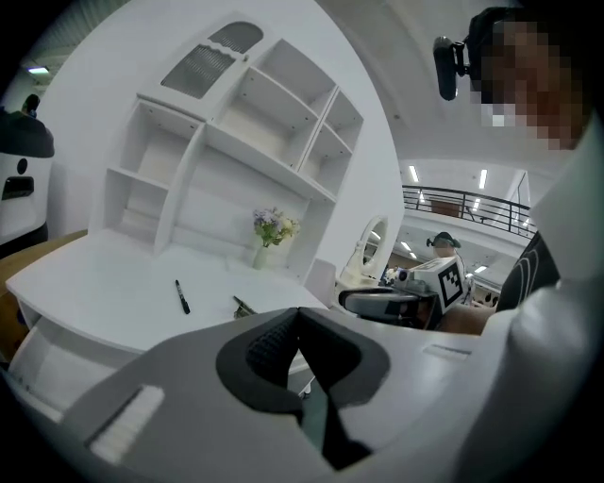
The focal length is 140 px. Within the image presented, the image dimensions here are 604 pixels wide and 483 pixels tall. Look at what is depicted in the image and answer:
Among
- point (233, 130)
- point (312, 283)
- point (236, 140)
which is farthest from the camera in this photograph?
point (312, 283)

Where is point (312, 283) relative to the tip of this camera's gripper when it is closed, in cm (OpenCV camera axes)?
(9.8, 29.1, 95.6)

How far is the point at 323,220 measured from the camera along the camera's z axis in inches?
31.70

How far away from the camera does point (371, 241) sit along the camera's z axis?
1.698 metres

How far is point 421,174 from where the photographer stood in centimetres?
365.1

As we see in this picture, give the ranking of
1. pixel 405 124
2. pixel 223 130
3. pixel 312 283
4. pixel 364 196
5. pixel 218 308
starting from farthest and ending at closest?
pixel 405 124
pixel 364 196
pixel 312 283
pixel 223 130
pixel 218 308

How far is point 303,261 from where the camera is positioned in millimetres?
833

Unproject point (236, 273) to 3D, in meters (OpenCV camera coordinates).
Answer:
(-0.275, 0.150, 0.586)

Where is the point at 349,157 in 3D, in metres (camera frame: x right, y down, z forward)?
(0.300, -0.487, 0.751)

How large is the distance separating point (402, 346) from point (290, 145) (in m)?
0.886

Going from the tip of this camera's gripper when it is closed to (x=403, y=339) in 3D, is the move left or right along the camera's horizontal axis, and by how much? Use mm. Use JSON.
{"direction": "right", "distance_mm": 40}

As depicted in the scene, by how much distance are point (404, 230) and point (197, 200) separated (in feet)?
18.983

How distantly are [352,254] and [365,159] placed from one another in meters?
0.950

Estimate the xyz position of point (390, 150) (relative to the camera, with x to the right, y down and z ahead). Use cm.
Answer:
(115.7, -112.7, 145.6)

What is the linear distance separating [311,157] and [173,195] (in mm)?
810

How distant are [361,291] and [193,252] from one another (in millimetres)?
709

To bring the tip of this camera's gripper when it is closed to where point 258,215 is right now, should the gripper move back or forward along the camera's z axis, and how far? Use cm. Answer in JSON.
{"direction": "forward", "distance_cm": 48.9}

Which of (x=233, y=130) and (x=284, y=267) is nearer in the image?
(x=233, y=130)

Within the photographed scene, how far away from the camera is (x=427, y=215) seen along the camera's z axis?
3445 millimetres

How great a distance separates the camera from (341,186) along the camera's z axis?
75.3 cm

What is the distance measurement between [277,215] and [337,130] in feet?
2.718

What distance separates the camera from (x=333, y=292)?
1.234 m

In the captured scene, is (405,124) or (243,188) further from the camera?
(405,124)

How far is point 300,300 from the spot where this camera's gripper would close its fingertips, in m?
0.533

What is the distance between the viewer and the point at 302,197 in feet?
3.022

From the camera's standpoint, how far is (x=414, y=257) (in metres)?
5.066

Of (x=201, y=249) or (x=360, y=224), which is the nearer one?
(x=201, y=249)
